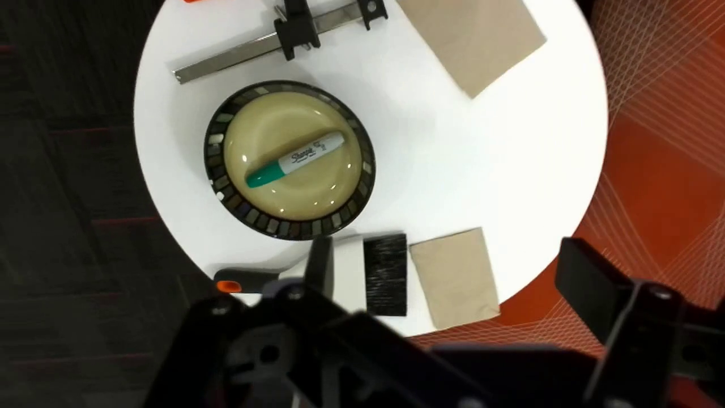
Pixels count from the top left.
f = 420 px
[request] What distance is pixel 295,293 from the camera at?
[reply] Approx. 113 millimeters.
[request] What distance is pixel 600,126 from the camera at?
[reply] Approx. 535 millimeters.
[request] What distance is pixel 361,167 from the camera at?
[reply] Approx. 518 millimeters.
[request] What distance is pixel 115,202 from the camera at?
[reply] Approx. 1382 millimeters.
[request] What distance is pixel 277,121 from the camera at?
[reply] Approx. 504 millimeters.
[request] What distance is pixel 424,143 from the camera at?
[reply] Approx. 537 millimeters.
